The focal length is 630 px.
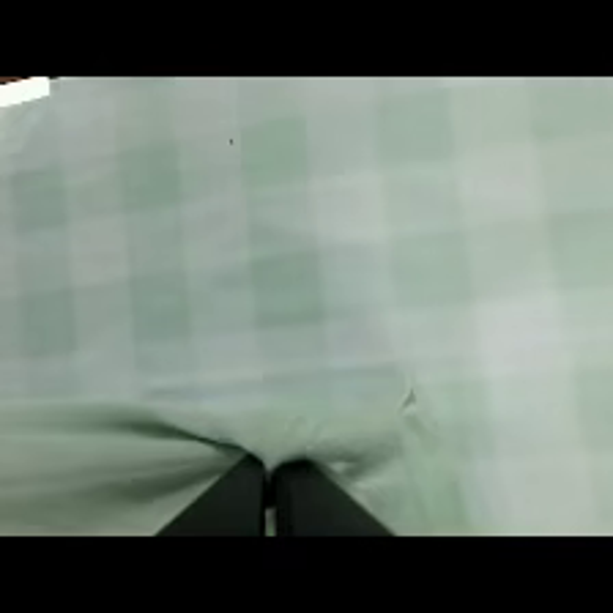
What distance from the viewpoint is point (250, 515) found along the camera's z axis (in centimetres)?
14.4

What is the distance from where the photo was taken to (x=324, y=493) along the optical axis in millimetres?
154

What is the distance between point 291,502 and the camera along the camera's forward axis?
157mm

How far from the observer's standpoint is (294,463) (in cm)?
17.9
